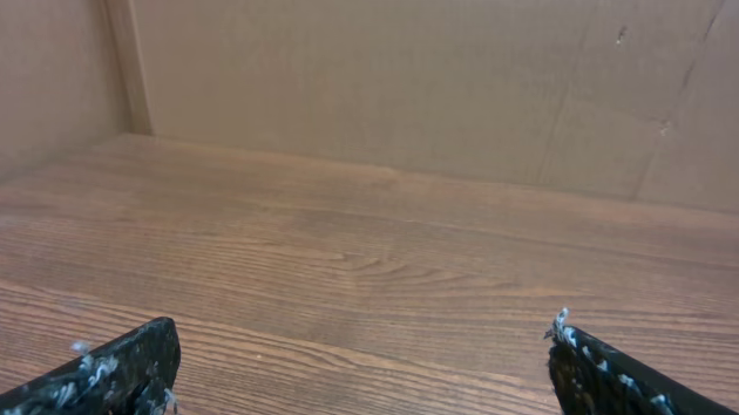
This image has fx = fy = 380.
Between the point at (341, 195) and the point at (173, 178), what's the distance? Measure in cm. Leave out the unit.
24.5
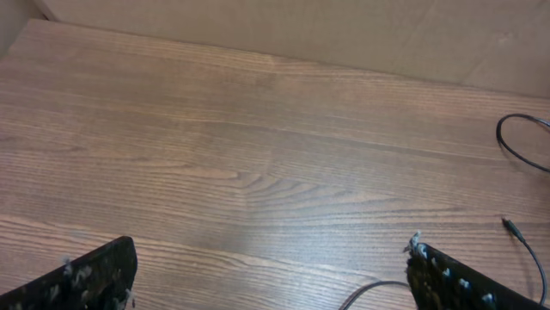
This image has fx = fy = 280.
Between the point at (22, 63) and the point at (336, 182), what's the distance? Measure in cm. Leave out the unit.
61.2
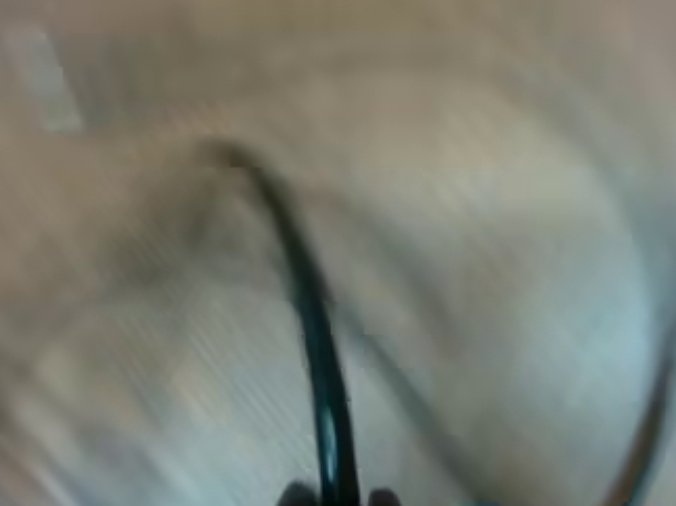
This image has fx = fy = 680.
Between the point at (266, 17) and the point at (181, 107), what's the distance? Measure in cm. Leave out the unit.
3.8
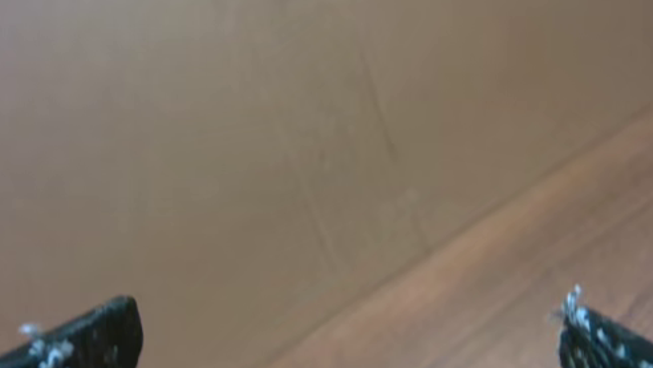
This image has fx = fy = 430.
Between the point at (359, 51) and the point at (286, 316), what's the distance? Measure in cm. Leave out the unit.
37.9
